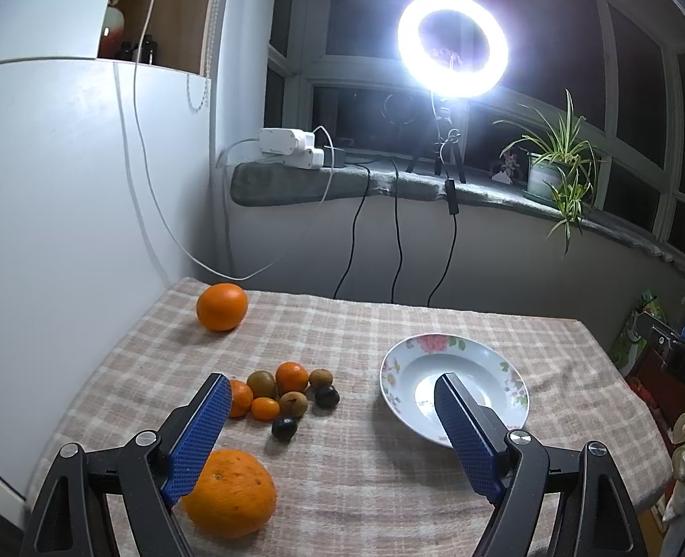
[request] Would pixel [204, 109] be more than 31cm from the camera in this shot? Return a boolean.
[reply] True
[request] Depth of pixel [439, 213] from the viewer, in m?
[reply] 0.558m
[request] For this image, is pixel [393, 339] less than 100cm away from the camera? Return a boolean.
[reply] True
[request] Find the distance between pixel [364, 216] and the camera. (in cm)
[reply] 57.5cm
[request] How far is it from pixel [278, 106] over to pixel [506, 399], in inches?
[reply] 49.3in
